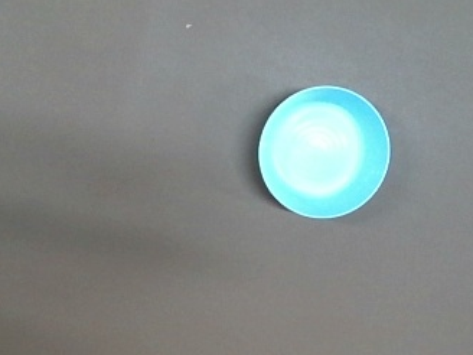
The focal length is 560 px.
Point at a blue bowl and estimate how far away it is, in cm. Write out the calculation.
Position in the image: (325, 150)
Edges: (301, 215), (347, 89)
Apparent size = sqrt((347 - 301)^2 + (215 - 89)^2) = 134 px
Physical size: about 12.3 cm
Depth = focal length * physical size / apparent size = 560 * 12.3 / 134 = 51.4 cm
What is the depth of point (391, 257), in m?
0.567
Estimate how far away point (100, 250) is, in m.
0.561
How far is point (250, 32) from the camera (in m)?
0.523
